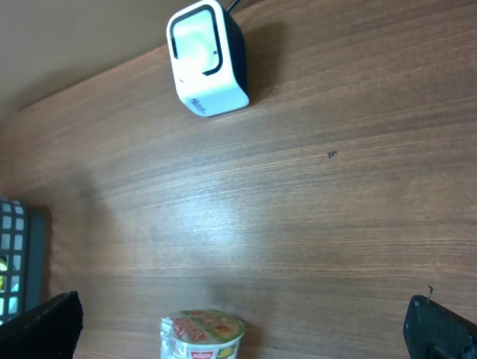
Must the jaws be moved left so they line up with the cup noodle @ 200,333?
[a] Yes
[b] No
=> a
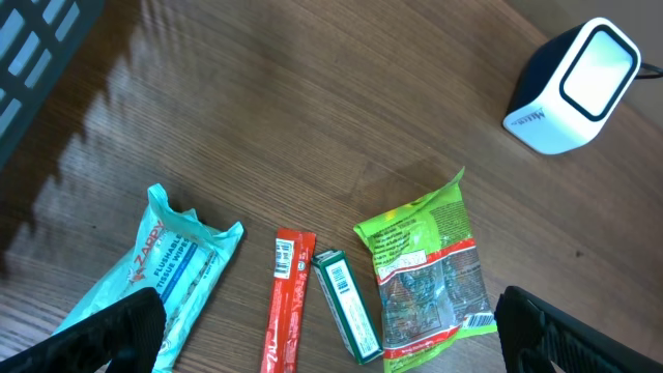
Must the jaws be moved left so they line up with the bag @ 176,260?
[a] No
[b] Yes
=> b
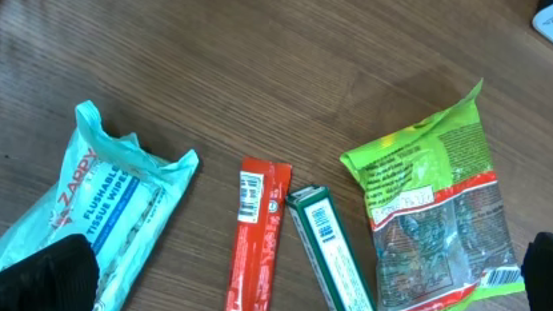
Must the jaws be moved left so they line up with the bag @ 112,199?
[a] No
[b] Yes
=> b
